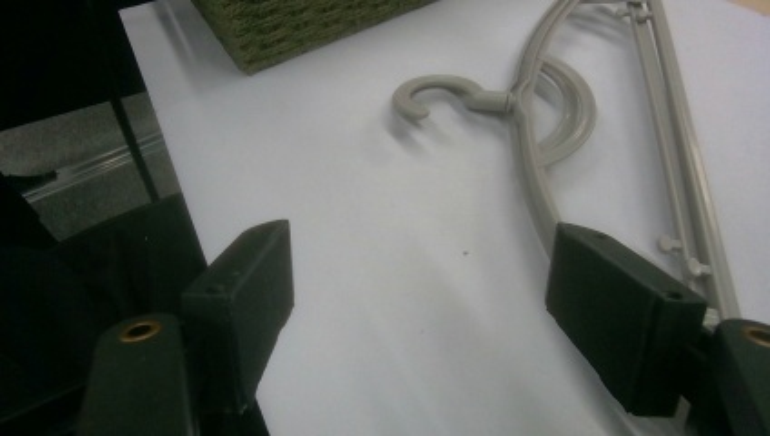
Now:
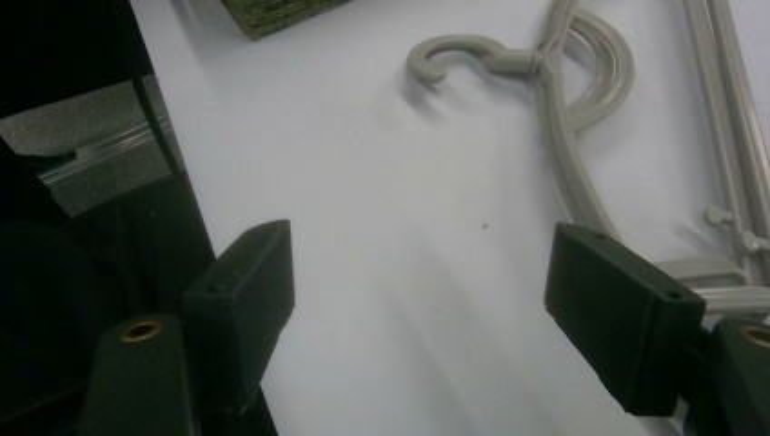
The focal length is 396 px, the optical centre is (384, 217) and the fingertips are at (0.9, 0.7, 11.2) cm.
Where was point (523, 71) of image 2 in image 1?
[499, 110]
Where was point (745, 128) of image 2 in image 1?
[690, 163]
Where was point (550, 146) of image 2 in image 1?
[522, 178]
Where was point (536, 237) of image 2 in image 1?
[512, 263]
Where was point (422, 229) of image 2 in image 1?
[408, 255]
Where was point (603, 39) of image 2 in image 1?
[568, 81]
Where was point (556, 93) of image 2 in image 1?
[528, 131]
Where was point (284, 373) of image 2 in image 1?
[279, 379]
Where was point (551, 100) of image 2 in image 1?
[523, 137]
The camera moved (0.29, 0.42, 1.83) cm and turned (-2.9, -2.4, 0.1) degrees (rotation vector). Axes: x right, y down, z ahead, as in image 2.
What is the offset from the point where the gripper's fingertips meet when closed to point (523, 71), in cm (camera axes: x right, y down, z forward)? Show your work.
Same point in image 1: (499, 110)
Lens distortion: small
Without the rotation = (499, 110) rotated by (2.9, 2.4, -0.1) degrees = (519, 86)
Shift in y = 86 - 71 = 15 px
Pixels from centre = 86 - 217 = -131 px
Depth = (focal length · move down - pixels from centre · move ahead) / shift = (396 · 0.42 - (-131) · 1.83) / 15 = (166.32 - (-239.73)) / 15 = 406.05 / 15 = 27.1 cm
Right of the camera = (x - centre x) · depth / focal length = (523 - 384) · 27.1 / 396 = 9.5 cm
Down from the camera = (y - centre y) · depth / focal length = (71 - 217) · 27.1 / 396 = -10.0 cm
From the fingertips = (right, down, depth) - fingertips = (9.5, -10.0, 27.1) - (0.9, 0.7, 11.2) = (8.6, -10.7, 15.9) cm
Between the fingers? no
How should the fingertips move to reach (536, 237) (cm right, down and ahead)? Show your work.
Same point in image 1: (512, 263)
Lens distortion: small
Without the rotation = (512, 263) rotated by (2.9, 2.4, -0.1) degrees = (530, 243)
Shift in x = 530 - 536 = -6 px, too small to triangulate
Estimated depth ≈ 20.3 cm
Right of the camera = (x - centre x) · depth / focal length = (536 - 384) · 20.3 / 396 = 7.8 cm
Down from the camera = (y - centre y) · depth / focal length = (237 - 217) · 20.3 / 396 = 1.0 cm
From the fingertips = (right, down, depth) - fingertips = (7.8, 1.0, 20.3) - (0.9, 0.7, 11.2) = (6.9, 0.3, 9.1) cm
Between the fingers? no
